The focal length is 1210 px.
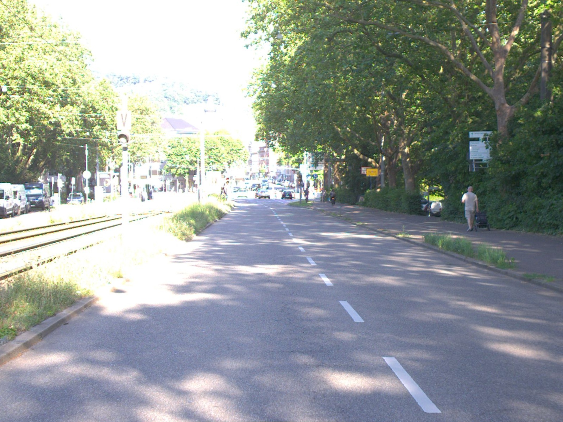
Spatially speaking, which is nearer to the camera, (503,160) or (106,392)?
(106,392)

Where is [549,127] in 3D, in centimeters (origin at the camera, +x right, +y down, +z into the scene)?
(863, -268, 3903)

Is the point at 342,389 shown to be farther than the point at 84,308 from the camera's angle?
No

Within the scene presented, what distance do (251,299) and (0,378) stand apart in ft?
26.9

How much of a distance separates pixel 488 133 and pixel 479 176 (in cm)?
269

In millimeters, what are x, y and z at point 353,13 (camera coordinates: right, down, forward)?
(2761, -7484, 46009)

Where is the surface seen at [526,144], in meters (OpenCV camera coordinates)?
(8.51, -2.31, 42.03)

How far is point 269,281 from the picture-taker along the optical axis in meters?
21.7

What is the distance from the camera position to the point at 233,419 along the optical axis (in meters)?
8.38

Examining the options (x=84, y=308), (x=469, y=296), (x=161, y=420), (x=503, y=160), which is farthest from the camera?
(x=503, y=160)

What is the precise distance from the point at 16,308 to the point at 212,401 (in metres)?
5.11

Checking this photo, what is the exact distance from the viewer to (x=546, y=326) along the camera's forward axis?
15.0 meters

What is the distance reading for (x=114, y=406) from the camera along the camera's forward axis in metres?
8.82

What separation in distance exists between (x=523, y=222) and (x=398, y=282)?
22.3 meters

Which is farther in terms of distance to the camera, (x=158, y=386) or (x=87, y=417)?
(x=158, y=386)

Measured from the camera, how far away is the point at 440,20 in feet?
157

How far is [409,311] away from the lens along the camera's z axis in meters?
16.4

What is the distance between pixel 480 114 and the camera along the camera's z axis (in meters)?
55.9

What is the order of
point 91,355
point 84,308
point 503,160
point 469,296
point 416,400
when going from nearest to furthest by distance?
point 416,400 < point 91,355 < point 84,308 < point 469,296 < point 503,160

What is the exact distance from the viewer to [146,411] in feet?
28.4

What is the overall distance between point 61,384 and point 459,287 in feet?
40.2

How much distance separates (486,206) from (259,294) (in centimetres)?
2660

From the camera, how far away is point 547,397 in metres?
9.48
